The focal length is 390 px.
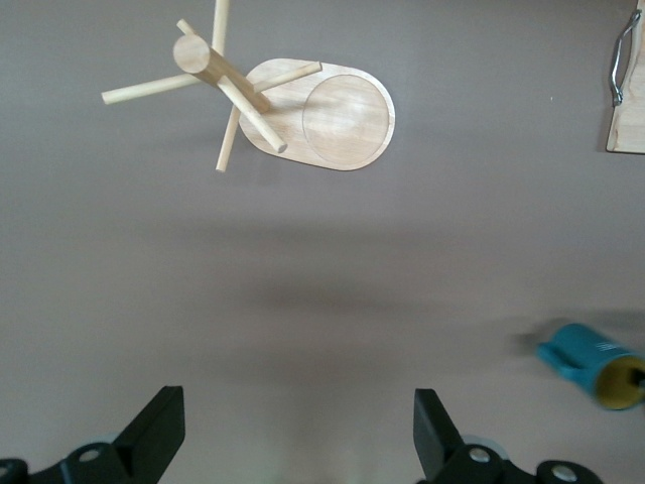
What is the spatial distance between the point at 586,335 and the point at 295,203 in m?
0.46

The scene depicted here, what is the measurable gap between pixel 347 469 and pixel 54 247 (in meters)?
0.60

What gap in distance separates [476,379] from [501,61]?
481 mm

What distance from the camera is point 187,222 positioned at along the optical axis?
571mm

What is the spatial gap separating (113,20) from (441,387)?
28.23 inches

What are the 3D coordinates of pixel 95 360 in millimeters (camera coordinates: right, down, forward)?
(-372, 184, 626)

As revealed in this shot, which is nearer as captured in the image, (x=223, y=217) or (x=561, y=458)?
(x=223, y=217)

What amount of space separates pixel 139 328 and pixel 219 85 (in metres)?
0.46

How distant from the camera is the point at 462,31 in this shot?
508 millimetres

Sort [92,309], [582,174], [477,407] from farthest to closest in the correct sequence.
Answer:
[477,407] → [92,309] → [582,174]

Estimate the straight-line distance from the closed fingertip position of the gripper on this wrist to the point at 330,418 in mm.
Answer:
540

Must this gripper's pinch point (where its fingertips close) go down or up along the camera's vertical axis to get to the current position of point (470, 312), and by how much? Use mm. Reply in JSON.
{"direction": "down", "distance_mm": 40}

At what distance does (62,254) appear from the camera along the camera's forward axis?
582 millimetres

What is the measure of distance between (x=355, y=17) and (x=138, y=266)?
46.6 centimetres

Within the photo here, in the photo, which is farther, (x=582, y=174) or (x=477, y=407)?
(x=477, y=407)

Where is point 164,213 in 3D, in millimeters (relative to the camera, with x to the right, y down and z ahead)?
(-234, -48, 567)

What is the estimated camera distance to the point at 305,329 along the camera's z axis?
613 mm

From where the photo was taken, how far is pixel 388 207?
1.855 feet

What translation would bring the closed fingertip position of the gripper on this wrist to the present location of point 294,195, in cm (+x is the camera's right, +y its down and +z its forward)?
(-3.4, -13.6, 39.7)

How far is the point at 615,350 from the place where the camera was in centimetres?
50.4

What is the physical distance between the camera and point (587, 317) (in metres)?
0.61

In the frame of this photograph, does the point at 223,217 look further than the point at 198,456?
No

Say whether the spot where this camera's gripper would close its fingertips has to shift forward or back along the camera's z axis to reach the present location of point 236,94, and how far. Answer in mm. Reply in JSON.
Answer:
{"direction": "forward", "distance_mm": 127}

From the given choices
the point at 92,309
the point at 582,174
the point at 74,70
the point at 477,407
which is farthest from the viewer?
the point at 477,407

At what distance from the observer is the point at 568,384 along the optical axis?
2.097 ft

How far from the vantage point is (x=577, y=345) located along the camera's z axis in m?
0.55

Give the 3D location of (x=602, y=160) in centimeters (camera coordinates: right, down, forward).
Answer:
(39.3, -12.1, 54.9)
